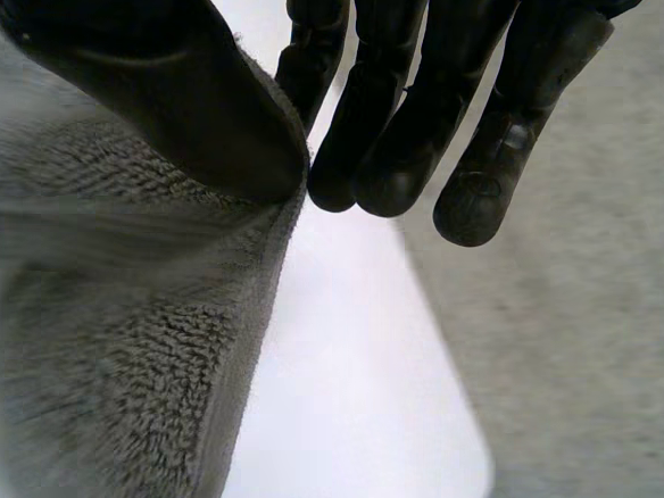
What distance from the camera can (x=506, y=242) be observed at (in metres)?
0.628

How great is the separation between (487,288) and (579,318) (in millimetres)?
124

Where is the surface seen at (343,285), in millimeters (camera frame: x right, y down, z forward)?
(15, 45, 548)

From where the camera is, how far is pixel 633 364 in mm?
566

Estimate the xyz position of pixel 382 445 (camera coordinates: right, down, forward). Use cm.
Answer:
(5.6, 21.5, 49.1)

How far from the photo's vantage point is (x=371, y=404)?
499 millimetres

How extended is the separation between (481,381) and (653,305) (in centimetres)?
25.2

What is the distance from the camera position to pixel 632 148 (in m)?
0.528

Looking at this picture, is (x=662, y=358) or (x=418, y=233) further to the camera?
(x=418, y=233)

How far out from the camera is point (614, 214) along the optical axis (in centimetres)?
55.0

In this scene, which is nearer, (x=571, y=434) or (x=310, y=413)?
(x=310, y=413)

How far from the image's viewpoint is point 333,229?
1.918 ft

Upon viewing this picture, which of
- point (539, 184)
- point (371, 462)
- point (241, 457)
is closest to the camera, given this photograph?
point (241, 457)

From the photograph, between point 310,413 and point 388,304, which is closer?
point 310,413

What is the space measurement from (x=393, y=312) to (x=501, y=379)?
0.671 feet

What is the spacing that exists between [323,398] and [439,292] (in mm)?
317

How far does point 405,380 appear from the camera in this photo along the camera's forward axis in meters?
0.574

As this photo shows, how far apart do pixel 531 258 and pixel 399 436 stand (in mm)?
296

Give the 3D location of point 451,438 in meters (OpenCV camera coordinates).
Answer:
(0.166, 0.261, 0.618)

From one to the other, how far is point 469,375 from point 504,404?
6.3 centimetres

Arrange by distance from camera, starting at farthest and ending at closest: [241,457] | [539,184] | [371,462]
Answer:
1. [539,184]
2. [371,462]
3. [241,457]

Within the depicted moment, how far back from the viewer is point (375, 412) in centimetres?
50.2

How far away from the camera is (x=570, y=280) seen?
23.27 inches
